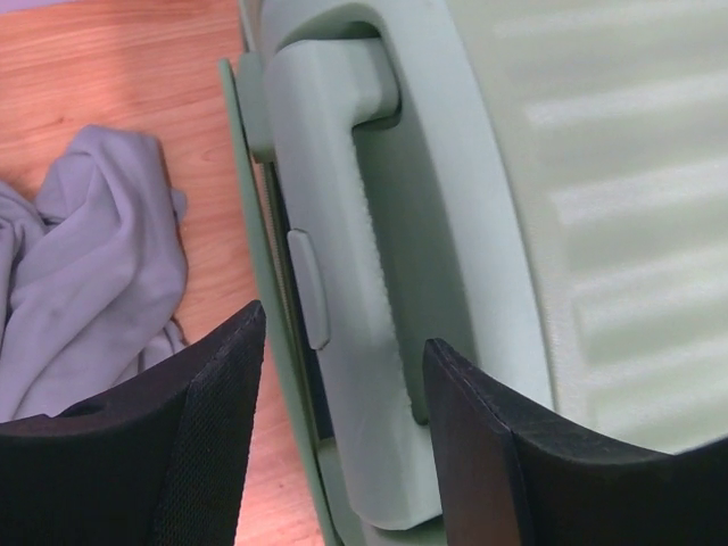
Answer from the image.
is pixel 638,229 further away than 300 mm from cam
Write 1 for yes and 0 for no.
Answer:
0
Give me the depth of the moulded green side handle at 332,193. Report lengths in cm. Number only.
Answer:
15.6
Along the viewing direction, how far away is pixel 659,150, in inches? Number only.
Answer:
6.5
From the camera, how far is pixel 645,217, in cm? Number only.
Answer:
16.2
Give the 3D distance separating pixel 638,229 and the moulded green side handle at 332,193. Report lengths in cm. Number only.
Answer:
9.9
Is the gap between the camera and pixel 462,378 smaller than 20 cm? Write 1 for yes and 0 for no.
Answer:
1
